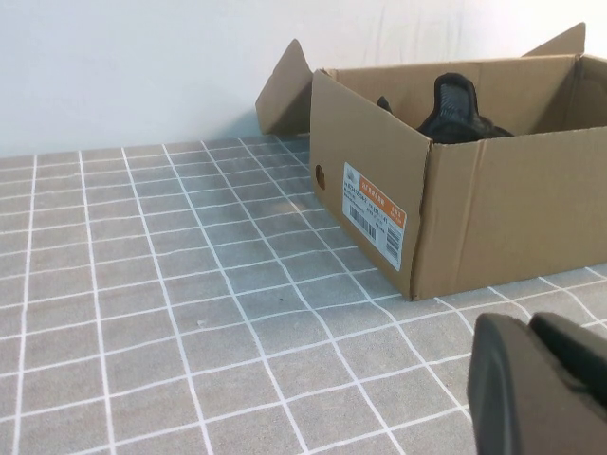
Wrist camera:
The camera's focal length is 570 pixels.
Of the shoe located at (455, 108) and the box located at (512, 209), which one is farther from the camera? Tell me briefly.
=> Farther: the shoe
Depth comparison between point (354, 414) and point (525, 109): which is farther? Answer in a sentence.
=> Point (525, 109) is further away.
Figure out whether point (535, 435) or point (451, 230) is nearer the camera. Answer in a sentence.
=> Point (535, 435) is nearer the lens.
At what distance from the camera does point (455, 376) appear? Tell me briefly.
=> About 36.2 cm.
Who's closer to the camera, point (505, 181) or point (282, 144)? Answer in a sentence.
=> I'd say point (505, 181).
The shoe located at (455, 108) is how far from the box located at (512, 209)? Tell me briefly.
=> Roughly 15.4 cm in a straight line.
